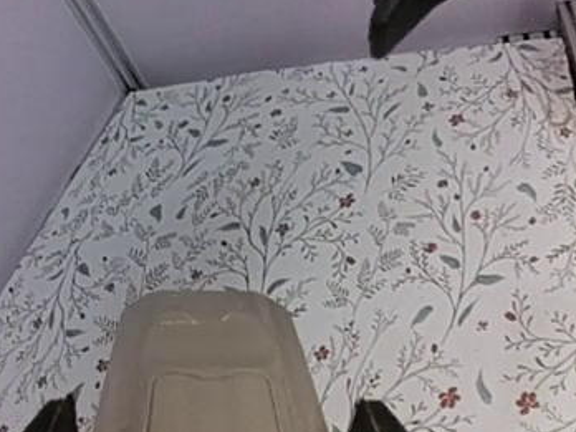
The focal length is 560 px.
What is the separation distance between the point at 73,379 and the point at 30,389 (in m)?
0.060

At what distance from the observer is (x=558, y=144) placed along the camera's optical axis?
0.553 m

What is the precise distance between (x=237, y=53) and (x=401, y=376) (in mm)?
618

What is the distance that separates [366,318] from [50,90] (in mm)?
610

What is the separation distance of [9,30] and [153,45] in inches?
10.30

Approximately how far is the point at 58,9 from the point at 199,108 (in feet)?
0.969

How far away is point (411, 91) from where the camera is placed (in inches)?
27.24

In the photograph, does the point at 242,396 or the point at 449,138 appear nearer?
the point at 242,396

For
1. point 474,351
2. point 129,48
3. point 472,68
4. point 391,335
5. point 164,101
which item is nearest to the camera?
point 474,351

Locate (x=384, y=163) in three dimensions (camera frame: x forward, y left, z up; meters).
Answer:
(0.627, -0.109, 0.058)

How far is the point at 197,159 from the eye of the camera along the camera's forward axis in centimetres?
74.9

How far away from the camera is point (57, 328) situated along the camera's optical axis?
62.2cm

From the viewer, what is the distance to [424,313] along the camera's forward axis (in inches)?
19.31

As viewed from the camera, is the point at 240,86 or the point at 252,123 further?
the point at 240,86

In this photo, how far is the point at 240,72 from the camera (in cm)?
92.6

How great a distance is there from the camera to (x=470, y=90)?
65.3 cm

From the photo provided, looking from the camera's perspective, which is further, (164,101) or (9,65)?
(164,101)

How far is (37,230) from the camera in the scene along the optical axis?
2.584ft

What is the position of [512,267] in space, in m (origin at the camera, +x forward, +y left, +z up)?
(0.486, -0.203, -0.050)

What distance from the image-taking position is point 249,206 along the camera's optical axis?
2.152 feet

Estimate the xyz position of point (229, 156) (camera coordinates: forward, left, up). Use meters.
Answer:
(0.730, 0.076, 0.077)

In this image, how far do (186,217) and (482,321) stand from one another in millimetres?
371

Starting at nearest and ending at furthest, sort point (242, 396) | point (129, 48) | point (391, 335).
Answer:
1. point (242, 396)
2. point (391, 335)
3. point (129, 48)
